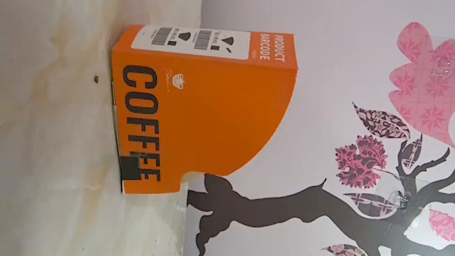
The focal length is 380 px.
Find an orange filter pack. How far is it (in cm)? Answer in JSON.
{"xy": [203, 86], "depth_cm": 24.0}
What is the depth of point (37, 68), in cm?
16.5
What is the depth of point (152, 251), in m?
0.432
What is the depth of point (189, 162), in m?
0.275
